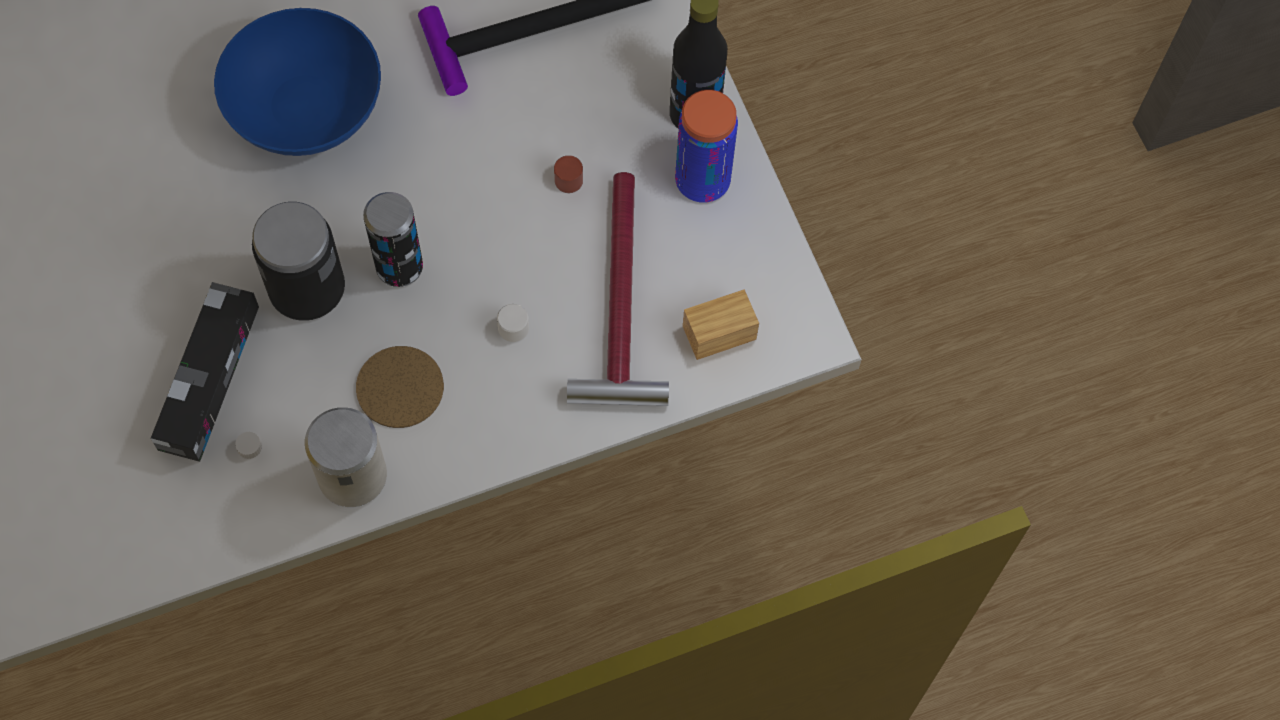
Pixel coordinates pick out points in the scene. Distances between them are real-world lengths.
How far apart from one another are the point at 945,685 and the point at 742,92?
105.3cm

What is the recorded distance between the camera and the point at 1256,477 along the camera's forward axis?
3116mm

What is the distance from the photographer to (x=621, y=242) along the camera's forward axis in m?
2.228

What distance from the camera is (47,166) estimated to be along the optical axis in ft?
7.484

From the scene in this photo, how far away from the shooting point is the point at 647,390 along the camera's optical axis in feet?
7.080

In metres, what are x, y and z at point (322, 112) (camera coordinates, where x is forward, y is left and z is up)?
(2.310, 0.367, 0.286)

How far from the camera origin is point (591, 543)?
3055 mm

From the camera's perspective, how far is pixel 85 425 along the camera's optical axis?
2159mm

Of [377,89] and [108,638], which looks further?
[108,638]

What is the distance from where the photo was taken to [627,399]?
216.0 centimetres

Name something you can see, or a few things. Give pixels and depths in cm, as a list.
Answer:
- cylinder (568, 174): 225.4 cm
- hammer (501, 33): 233.3 cm

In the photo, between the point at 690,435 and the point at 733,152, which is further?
the point at 690,435

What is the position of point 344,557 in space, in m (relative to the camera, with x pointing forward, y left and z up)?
(3.039, 0.449, -0.300)

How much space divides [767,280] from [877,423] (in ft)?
3.107

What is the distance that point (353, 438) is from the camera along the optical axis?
2.041m

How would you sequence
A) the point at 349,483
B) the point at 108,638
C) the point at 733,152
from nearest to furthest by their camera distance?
the point at 349,483, the point at 733,152, the point at 108,638

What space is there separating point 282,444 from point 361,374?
11.4 cm

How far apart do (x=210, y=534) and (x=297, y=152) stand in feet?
1.435
